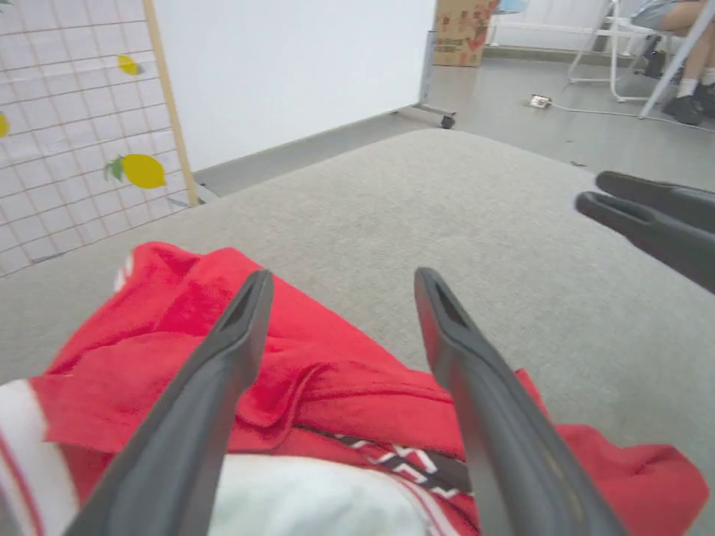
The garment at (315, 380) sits 19 centimeters from the camera.
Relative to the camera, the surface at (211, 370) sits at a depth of 7 centimeters.
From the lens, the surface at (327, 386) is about 18 centimeters away.
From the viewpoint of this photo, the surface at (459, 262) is 33 centimeters away.
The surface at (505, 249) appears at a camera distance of 35 centimeters.
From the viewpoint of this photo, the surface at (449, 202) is 42 centimeters away.
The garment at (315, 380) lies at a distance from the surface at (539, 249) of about 27 centimeters.
